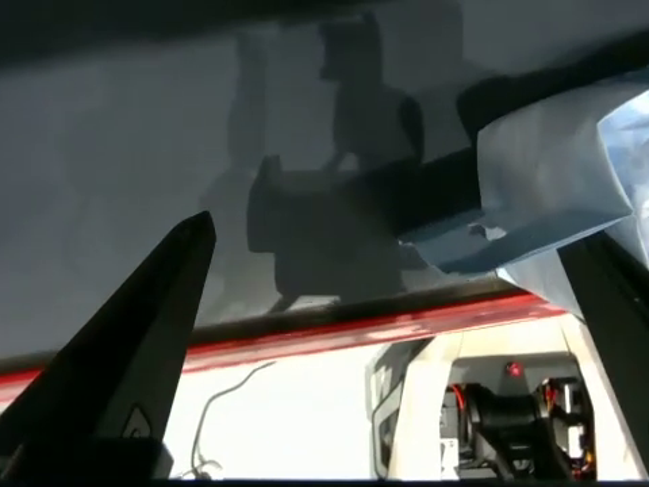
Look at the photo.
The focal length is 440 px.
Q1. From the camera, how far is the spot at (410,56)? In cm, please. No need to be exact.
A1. 20

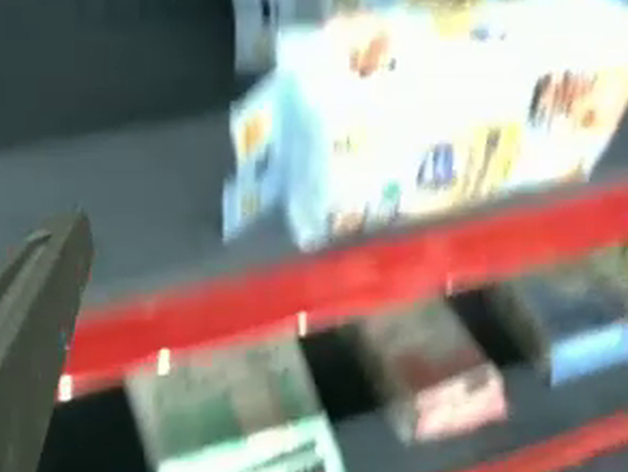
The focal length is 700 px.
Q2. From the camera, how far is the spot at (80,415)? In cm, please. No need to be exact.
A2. 76

